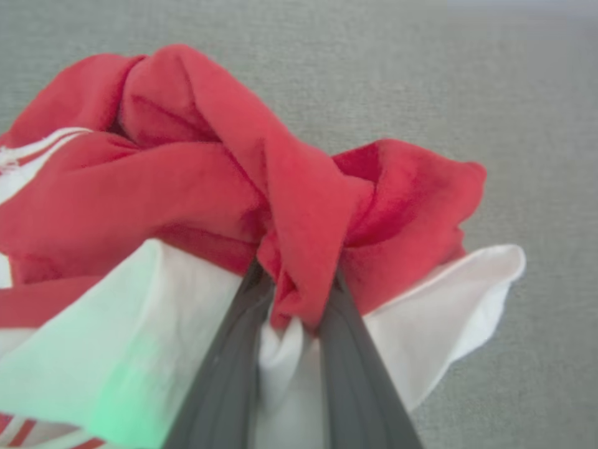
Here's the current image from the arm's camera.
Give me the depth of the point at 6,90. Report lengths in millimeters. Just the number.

154

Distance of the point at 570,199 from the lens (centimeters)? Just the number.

19.2

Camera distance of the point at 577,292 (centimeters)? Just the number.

16.9

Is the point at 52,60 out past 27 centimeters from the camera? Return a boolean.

false

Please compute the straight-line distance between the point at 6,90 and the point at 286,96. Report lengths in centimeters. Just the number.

15.8

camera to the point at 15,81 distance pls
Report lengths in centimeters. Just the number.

15.7

